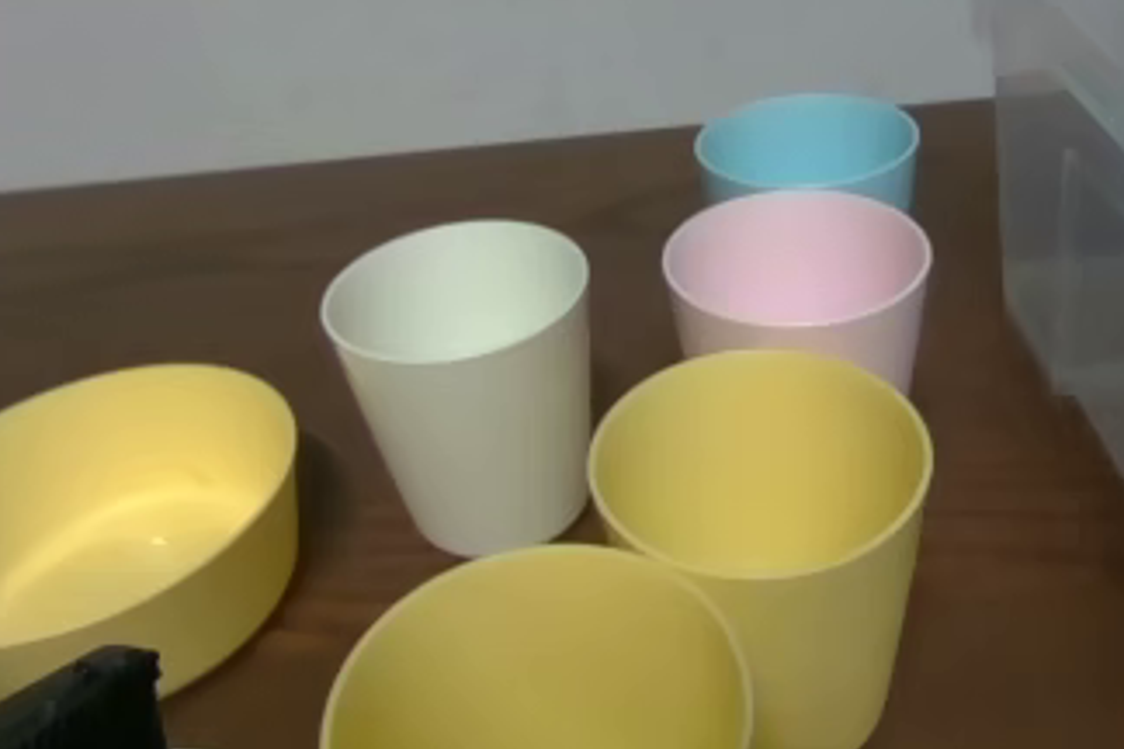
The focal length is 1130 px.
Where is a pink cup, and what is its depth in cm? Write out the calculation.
Pixel: (799, 265)
Opposite edges: (663, 257), (920, 299)
Size in pixels = √((920 − 663)² + (299 − 257)²) = 260 px
True size ≈ 7.7 cm
Distance = focal length × true size ÷ size in pixels = 1130 × 7.7 ÷ 260 = 33.5 cm
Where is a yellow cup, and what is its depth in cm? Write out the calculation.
Pixel: (761, 455)
Opposite edges: (697, 358), (889, 684)
Size in pixels = √((889 − 697)² + (684 − 358)²) = 378 px
True size ≈ 9.0 cm
Distance = focal length × true size ÷ size in pixels = 1130 × 9.0 ÷ 378 = 26.9 cm
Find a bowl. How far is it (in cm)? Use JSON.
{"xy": [84, 528], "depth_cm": 36.8}
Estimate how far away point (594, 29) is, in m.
0.58
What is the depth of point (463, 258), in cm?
35.7
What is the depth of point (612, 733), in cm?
24.6
